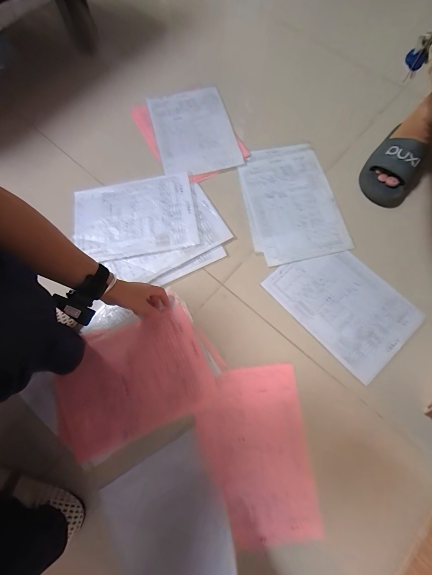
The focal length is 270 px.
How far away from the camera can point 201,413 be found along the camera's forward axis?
1.699 feet

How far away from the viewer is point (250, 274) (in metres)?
0.605

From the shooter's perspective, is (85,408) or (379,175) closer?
(85,408)

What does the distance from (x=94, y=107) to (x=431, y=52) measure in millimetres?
884

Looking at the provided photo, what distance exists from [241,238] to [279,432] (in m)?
0.422

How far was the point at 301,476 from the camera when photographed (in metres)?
0.483

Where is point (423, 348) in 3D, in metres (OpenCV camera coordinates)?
(0.431, 0.126, 0.550)

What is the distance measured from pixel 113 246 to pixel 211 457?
49.7 centimetres

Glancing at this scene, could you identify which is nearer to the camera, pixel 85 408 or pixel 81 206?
pixel 85 408

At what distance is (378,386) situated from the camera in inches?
20.90

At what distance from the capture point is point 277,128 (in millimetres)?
1535

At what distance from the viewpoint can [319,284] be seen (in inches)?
23.43

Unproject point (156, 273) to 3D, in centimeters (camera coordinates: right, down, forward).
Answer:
(-13.6, -3.1, 60.9)

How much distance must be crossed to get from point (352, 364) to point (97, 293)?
20.13 inches

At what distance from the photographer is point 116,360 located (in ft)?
1.795

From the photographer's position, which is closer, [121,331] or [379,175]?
[121,331]

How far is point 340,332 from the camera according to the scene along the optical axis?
0.563 meters

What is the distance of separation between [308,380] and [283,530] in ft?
0.842

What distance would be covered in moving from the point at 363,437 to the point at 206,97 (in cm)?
91.4

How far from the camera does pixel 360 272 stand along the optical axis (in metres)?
0.602

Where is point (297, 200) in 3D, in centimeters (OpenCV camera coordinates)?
(20.2, -21.7, 65.8)
